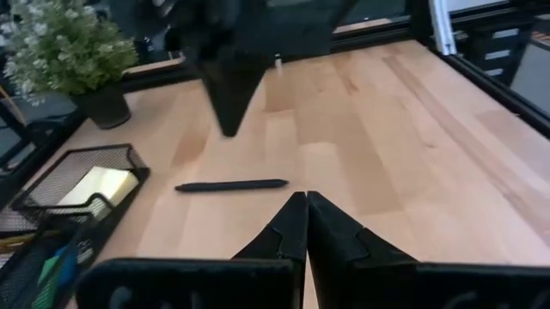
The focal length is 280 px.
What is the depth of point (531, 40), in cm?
59.3
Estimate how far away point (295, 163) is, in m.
0.361
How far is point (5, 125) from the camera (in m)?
2.651
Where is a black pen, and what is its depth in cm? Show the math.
Position in the image: (230, 184)
Opposite edges: (174, 188), (288, 183)
Span in pixels = √((288 - 174)² + (188 - 183)²) = 114 px
Physical span ≈ 14.6 cm
Distance from the camera = focal length · physical span / span in pixels = 280 · 14.6 / 114 = 35.9 cm
